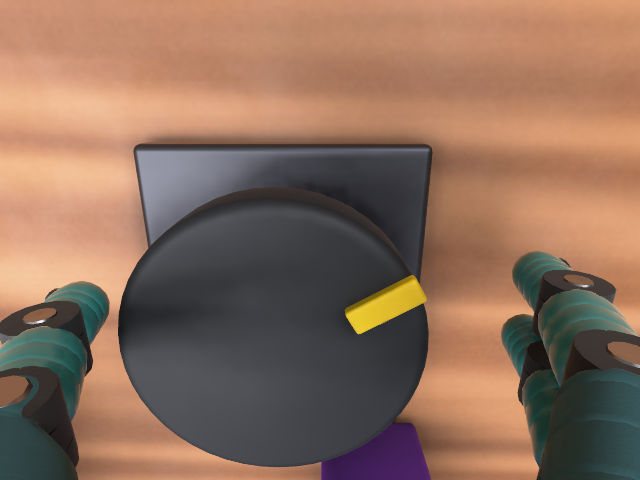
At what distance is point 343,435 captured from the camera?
0.411ft

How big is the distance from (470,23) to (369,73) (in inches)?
1.60

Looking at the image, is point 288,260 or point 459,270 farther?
point 459,270

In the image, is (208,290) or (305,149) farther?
(305,149)

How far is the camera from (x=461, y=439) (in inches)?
8.12

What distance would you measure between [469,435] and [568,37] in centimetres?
19.3

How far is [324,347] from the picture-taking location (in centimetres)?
11.4

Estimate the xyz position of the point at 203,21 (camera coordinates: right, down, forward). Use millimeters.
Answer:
(-43, -81, 141)

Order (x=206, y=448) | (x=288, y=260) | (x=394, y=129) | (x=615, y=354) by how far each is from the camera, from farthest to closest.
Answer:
1. (x=394, y=129)
2. (x=206, y=448)
3. (x=288, y=260)
4. (x=615, y=354)

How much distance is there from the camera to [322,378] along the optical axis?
0.12 metres

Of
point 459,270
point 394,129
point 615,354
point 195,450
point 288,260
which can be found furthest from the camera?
point 195,450

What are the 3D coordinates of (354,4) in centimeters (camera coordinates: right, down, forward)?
(1.3, -8.6, 13.9)

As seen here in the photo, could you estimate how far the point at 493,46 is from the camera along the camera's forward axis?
14.4 centimetres

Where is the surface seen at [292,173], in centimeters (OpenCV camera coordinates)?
(-1.1, -2.6, 14.7)

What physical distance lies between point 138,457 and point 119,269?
114 millimetres

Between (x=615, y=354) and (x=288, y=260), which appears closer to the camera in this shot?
(x=615, y=354)

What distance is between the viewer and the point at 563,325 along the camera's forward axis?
83 millimetres

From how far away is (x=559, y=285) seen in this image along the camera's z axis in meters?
0.10

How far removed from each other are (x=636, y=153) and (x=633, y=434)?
15.2 centimetres

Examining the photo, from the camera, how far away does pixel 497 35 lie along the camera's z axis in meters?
0.14

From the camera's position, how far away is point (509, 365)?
0.19 metres

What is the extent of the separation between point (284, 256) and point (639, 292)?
17.6 centimetres
